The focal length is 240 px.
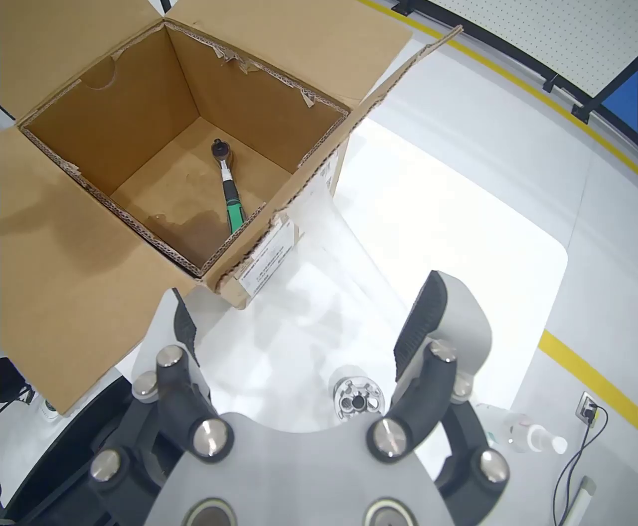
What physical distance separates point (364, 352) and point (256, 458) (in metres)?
0.301

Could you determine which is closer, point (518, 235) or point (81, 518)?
point (518, 235)

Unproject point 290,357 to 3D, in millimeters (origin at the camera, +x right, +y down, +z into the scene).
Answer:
(-28, 122, 329)

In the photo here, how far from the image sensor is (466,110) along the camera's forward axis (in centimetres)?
133.8

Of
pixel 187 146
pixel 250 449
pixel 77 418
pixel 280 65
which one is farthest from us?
pixel 77 418

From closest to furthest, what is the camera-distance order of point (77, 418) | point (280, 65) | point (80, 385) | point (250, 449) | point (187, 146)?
point (250, 449)
point (80, 385)
point (280, 65)
point (187, 146)
point (77, 418)

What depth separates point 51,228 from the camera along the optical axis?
184 mm

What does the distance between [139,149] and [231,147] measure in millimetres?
144

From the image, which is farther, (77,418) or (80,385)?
(77,418)

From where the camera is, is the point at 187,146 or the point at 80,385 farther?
the point at 187,146

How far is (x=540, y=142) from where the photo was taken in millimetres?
1315

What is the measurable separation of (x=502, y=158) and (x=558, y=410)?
4.113 feet

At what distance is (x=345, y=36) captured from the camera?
0.255 metres

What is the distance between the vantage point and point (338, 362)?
329 millimetres

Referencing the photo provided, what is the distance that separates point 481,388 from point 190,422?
397 mm

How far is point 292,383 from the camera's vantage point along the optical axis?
320 mm

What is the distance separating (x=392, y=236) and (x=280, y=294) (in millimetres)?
199

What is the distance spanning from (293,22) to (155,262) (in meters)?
0.322

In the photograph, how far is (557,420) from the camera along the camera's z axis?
894 mm

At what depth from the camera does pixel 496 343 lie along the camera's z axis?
1.126 ft

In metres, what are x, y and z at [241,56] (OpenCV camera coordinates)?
(-0.083, -0.256, 0.267)

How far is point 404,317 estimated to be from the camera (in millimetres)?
348

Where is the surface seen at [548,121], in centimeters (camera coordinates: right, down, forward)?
(154.9, -97.3, 137.4)
